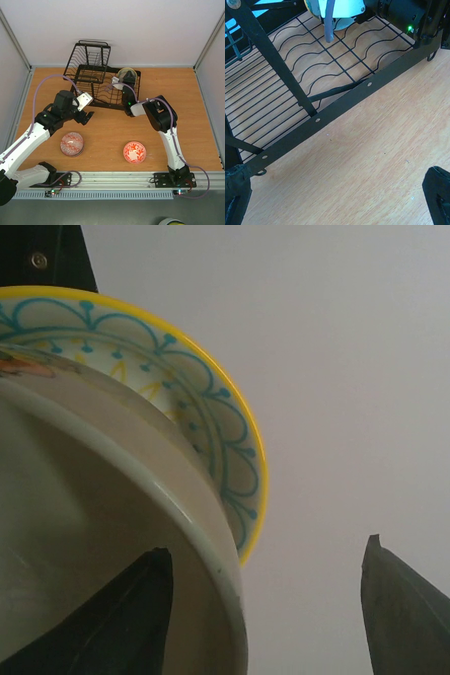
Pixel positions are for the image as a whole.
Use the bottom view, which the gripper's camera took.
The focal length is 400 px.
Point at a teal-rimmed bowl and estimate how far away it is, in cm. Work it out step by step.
Position in the image: (195, 381)
Edge pixels: (0, 288), (267, 488)
Size in the image = sqrt((267 - 0)**2 + (488 - 288)**2) = 334 px
Physical size ~ 10.3 cm
Depth = focal length * physical size / size in the image = 400 * 10.3 / 334 = 12.3 cm
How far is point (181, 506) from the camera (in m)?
0.075
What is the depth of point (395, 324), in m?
0.262
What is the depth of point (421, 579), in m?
0.071
